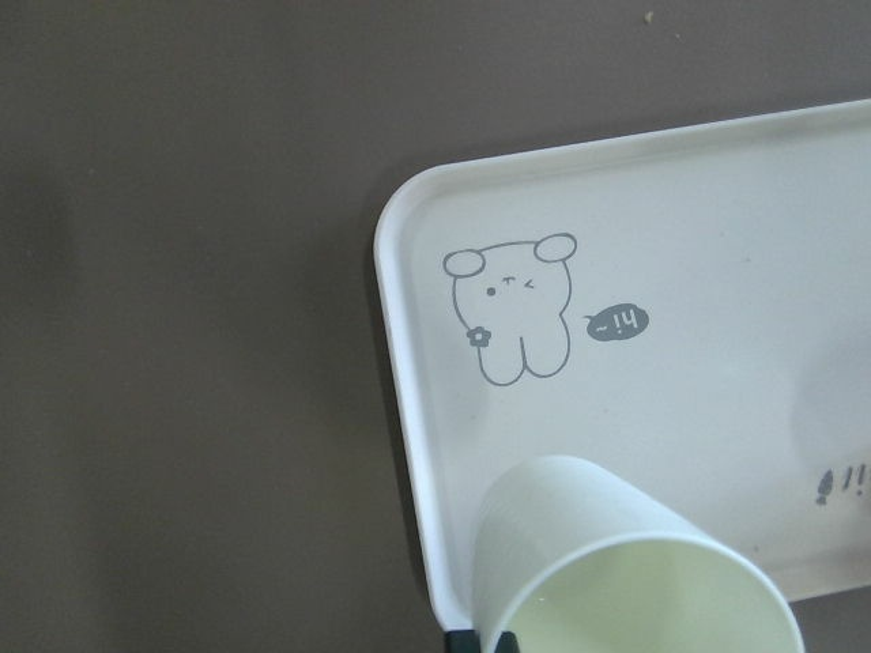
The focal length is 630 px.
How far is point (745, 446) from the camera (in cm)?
29.8
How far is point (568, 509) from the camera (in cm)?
20.6
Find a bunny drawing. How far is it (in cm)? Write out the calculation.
Location: (511, 310)
Endpoints: (507, 243), (530, 374)
Apparent size = sqrt((530 - 507)**2 + (374 - 243)**2) = 133 px
True size ~ 6.0 cm
Depth = focal length * true size / apparent size = 630 * 6.0 / 133 = 28.4 cm
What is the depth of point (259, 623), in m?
0.292
